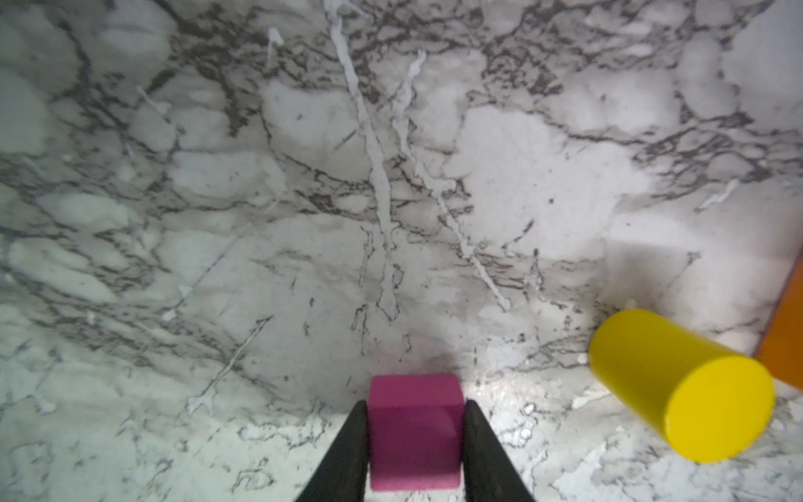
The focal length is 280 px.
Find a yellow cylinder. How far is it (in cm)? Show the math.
Position in the image: (695, 389)
Opposite edges: (656, 431), (700, 336)
Size in the image = √((700 - 656)² + (431 - 336)²) = 105 px
Real size ≈ 2.8 cm
Depth = focal length × real size / size in the image = 280 × 2.8 / 105 = 7.5 cm
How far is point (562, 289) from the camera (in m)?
0.097
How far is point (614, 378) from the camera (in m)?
0.090
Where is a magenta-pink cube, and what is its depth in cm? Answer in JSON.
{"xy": [416, 405], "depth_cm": 8.4}
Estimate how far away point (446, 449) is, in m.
0.085
